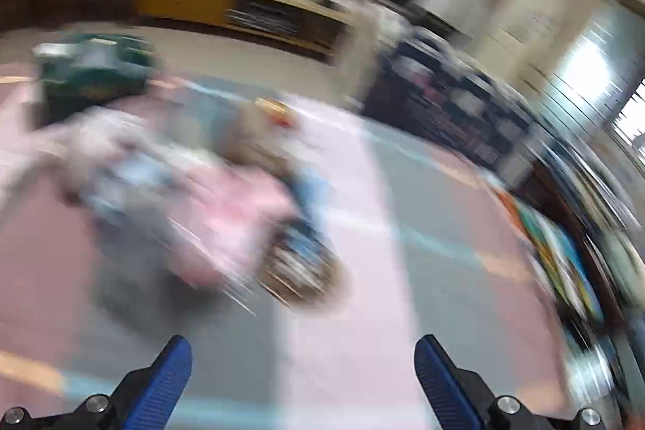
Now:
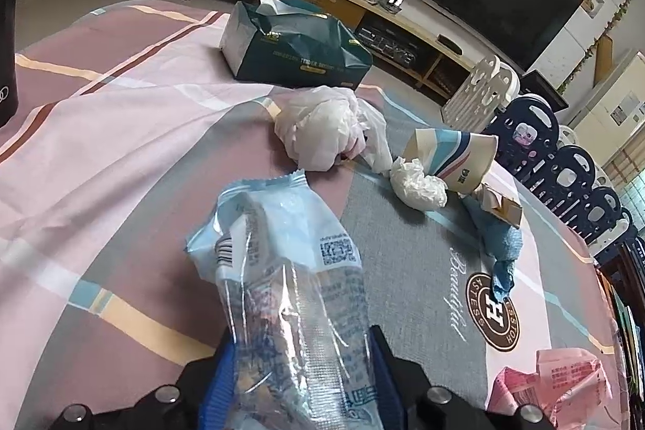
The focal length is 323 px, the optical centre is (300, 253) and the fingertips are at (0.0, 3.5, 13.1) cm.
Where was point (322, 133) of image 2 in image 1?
[82, 160]
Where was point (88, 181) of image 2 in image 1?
out of view
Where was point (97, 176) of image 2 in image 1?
out of view
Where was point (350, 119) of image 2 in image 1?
[99, 139]
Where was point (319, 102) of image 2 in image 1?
[78, 133]
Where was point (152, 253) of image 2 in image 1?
out of view
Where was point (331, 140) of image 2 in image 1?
[88, 164]
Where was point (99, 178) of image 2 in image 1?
out of view
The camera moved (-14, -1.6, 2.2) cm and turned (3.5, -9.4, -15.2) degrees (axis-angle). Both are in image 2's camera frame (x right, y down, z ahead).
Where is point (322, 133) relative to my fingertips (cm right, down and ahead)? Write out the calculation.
In image 1: (82, 160)
Lens distortion: too large to triangulate
Depth: about 22.9 cm
Right of the camera: about 1.6 cm
Down from the camera: about -9.0 cm
From the fingertips = (right, down, depth) - fingertips = (1.6, -9.0, 22.9) - (0.0, 3.5, 13.1) = (1.6, -12.5, 9.8) cm
Between the fingers? no
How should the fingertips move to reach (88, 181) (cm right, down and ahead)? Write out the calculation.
In image 1: out of view, so can't triangulate
Depth: about 15.3 cm
Right of the camera: about -12.2 cm
Down from the camera: about -4.1 cm
From the fingertips = (right, down, depth) - fingertips = (-12.2, -4.1, 15.3) - (0.0, 3.5, 13.1) = (-12.2, -7.6, 2.2) cm
Between the fingers? no
